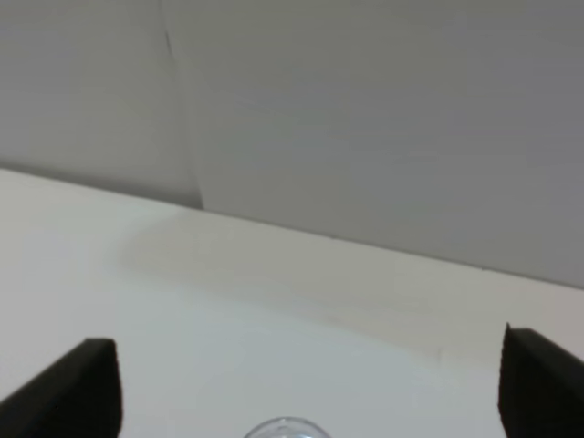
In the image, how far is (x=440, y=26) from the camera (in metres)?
0.365

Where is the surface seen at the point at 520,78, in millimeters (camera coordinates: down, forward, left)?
(-96, 367, -153)

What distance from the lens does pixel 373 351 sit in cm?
42.5

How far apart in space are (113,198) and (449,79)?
0.372 metres

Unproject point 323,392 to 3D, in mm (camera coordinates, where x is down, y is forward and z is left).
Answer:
(122, 397, -24)

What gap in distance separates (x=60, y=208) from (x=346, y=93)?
0.335 m

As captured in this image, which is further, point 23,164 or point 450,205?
point 23,164

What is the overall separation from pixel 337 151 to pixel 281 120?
0.053 meters

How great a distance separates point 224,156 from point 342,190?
115 mm

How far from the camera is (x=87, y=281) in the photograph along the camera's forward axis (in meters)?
0.492

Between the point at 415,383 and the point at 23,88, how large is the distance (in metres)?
0.458

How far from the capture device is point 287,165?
0.489m

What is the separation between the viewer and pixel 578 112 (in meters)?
0.368

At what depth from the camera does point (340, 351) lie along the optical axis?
42.5 cm

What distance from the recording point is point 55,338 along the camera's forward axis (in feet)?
1.451

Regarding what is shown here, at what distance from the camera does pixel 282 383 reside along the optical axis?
0.404 m

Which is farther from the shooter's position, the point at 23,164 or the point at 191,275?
the point at 23,164

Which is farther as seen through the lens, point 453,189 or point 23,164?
point 23,164

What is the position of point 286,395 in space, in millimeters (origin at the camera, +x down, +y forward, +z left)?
(124, 396, 2)

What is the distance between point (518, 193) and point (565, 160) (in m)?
0.043

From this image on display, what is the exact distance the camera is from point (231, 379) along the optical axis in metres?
0.408
